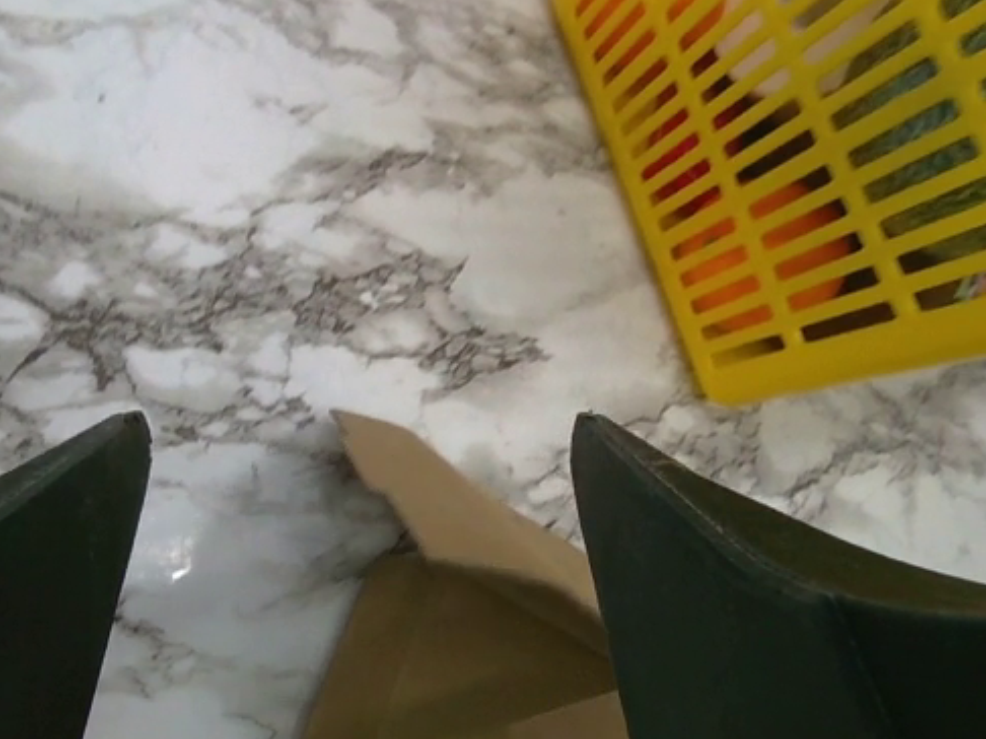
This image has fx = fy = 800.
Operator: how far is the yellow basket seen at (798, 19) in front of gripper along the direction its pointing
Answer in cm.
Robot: 22.0 cm
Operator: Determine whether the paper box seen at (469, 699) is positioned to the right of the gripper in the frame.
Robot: yes
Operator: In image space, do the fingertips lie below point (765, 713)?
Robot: no
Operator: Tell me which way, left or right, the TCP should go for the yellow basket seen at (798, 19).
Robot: right
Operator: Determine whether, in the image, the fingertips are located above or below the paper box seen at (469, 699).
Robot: above
